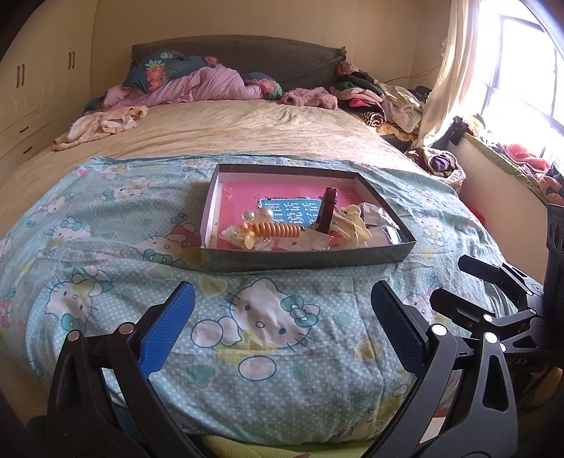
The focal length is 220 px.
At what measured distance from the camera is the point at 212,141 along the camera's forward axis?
593mm

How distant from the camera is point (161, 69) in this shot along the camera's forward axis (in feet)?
3.115

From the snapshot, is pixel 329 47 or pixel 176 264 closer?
pixel 176 264

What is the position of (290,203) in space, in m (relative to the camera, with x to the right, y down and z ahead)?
(0.015, -0.038, 0.377)

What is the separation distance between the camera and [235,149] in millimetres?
554

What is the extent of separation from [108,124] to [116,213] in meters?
0.751

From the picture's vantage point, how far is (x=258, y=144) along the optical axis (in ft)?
2.007

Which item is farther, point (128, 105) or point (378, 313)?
point (128, 105)

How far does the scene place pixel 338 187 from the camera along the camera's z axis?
456 millimetres

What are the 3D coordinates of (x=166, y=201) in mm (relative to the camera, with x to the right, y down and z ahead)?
(-190, -38, 320)

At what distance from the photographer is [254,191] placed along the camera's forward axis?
0.396 meters

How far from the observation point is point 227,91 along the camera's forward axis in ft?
4.129

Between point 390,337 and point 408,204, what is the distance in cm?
45.3

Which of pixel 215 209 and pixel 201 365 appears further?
pixel 215 209

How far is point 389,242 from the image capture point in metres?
0.286

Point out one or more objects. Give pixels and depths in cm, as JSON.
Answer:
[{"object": "box", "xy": [307, 259], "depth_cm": 25.4}, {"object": "blue card", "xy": [289, 213], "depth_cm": 35.0}, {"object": "blanket", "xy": [106, 247], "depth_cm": 22.8}]

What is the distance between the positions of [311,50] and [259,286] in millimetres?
2214

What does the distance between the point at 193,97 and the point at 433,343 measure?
1.612 metres
